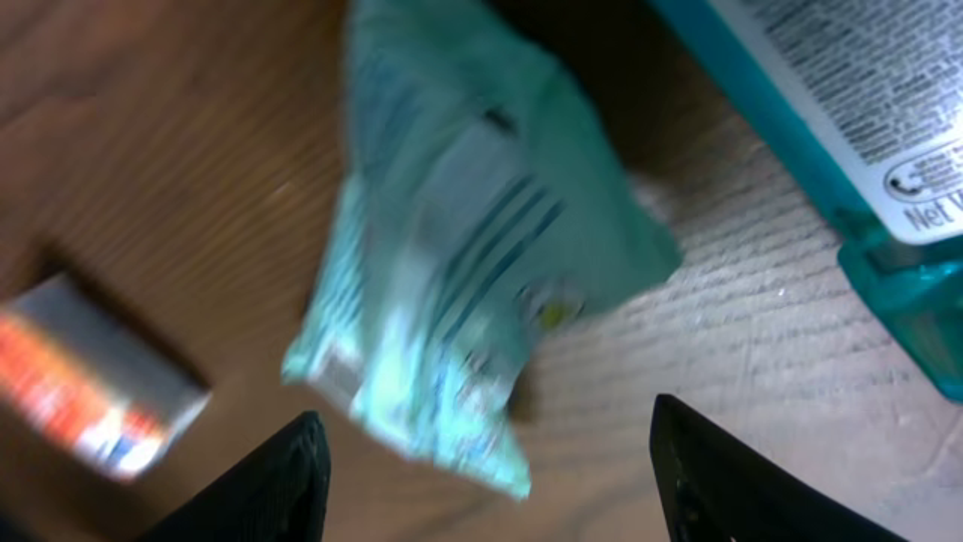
Distance from the claw tips to the bottle at 837,73 is estimated at 3.3 inches.
